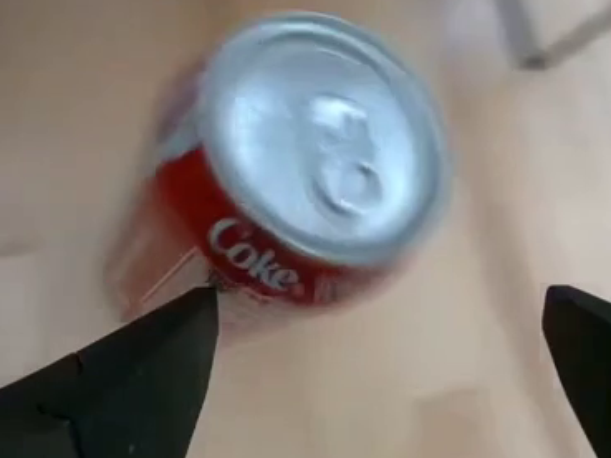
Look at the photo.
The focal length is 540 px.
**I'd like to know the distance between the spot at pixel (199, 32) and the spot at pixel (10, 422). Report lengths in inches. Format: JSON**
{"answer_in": 8.4}

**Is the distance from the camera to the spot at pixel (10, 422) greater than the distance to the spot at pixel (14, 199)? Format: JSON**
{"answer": false}

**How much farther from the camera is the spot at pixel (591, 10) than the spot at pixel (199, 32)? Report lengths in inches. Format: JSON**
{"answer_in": 5.3}

